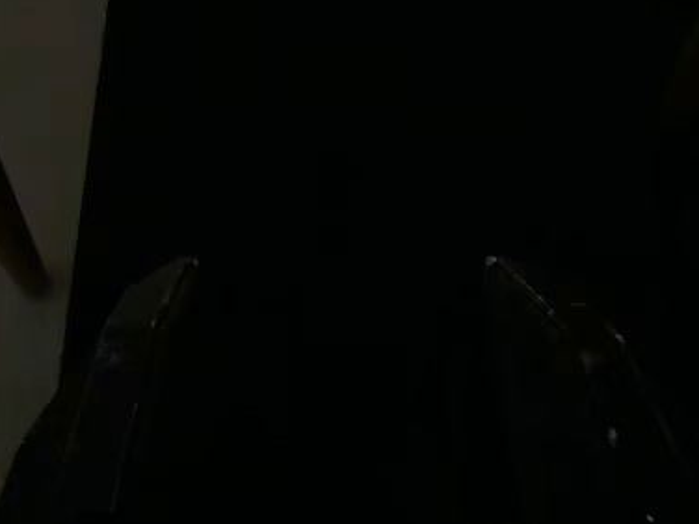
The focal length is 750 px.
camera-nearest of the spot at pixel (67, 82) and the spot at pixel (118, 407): The spot at pixel (118, 407).
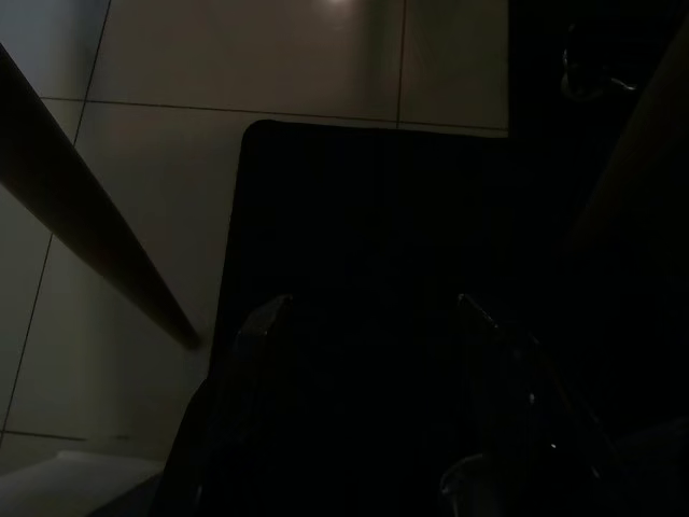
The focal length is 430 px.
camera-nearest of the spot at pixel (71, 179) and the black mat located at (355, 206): The spot at pixel (71, 179).
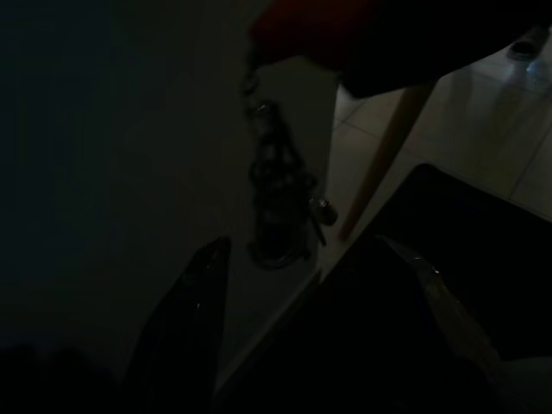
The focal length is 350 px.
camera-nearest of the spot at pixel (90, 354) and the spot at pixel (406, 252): The spot at pixel (406, 252).
